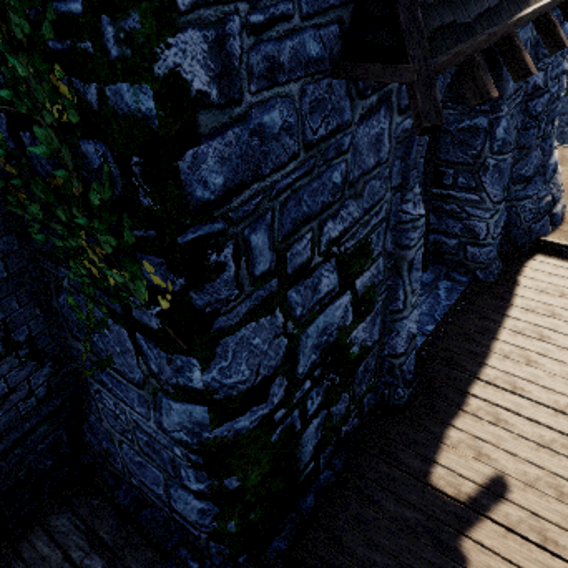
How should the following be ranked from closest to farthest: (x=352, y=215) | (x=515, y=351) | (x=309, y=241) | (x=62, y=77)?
(x=62, y=77) → (x=309, y=241) → (x=352, y=215) → (x=515, y=351)

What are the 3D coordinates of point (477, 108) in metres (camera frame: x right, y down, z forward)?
(2.88, -2.69, 8.17)

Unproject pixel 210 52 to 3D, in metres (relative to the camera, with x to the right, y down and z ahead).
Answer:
(-0.46, -1.42, 3.07)

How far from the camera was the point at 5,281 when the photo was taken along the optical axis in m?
4.66

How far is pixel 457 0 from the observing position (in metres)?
4.60

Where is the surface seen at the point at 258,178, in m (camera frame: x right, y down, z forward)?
(-0.20, -0.79, 3.85)

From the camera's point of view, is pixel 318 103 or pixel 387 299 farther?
pixel 387 299

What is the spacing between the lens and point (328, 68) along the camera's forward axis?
4150 mm

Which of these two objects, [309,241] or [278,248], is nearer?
[278,248]

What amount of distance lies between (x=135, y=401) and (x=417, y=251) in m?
3.59

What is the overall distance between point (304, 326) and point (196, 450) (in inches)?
58.0

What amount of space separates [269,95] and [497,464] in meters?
5.19

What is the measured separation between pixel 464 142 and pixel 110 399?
6.54 meters

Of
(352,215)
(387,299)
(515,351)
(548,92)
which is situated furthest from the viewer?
(548,92)

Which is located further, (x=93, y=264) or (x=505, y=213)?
(x=505, y=213)

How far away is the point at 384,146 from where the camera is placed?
17.7ft

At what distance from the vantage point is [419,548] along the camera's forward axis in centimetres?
592

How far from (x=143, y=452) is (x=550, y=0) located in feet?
21.7

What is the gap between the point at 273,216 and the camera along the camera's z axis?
13.6 ft

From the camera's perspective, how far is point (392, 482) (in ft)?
21.4

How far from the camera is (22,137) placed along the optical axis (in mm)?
3928

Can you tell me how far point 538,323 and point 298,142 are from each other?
20.2 ft

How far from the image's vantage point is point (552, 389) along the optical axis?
762 cm
